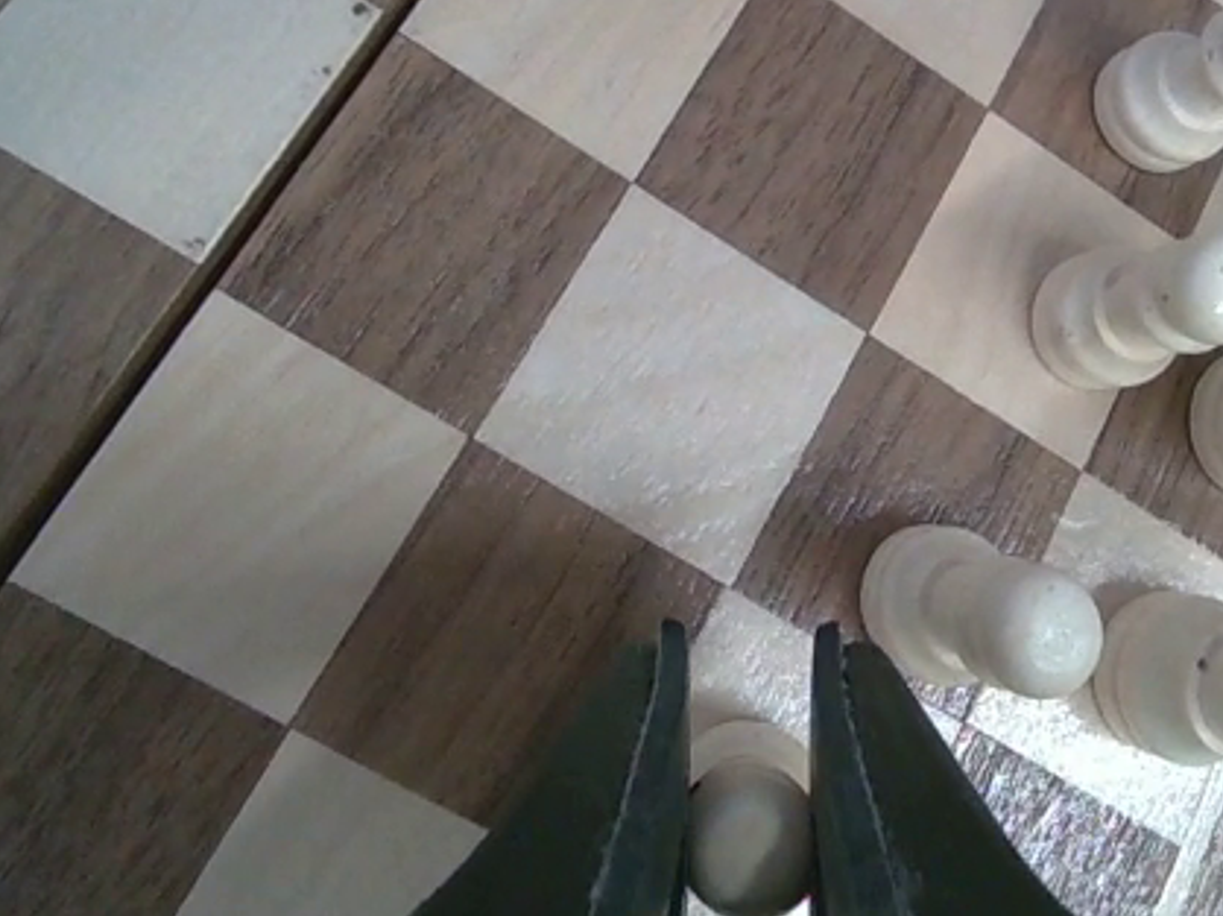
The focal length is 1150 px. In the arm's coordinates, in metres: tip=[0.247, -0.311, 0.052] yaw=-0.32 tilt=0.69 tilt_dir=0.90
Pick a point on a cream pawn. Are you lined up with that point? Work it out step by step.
Cream pawn: at (753, 844)
Spot straight below the gripper: (703, 677)
Offset right in the picture ≈ -0.003 m
Offset up in the picture ≈ -0.009 m
Picture right, in the arm's axes = (cos(yaw), sin(yaw)) = (cos(-0.32), sin(-0.32)) = (0.949, -0.315)
Picture up, in the arm's axes = (-sin(yaw), cos(yaw)) = (0.315, 0.949)
Move = offset right · picture right + offset up · picture up = -0.003 · (0.949, -0.315) + (-0.009) · (0.315, 0.949) = (-0.006, -0.008) m
Goal = tip + move = (0.247, -0.311) + (-0.006, -0.008) = (0.241, -0.319) m
Distance to move = √((-0.006)² + (-0.008)²) = 0.010 m
Lined up (within 0.02 m)? 0.010 < 0.02, so yes
